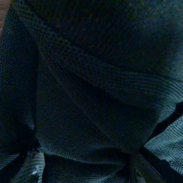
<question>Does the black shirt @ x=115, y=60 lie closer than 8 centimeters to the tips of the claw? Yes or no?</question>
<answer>yes</answer>
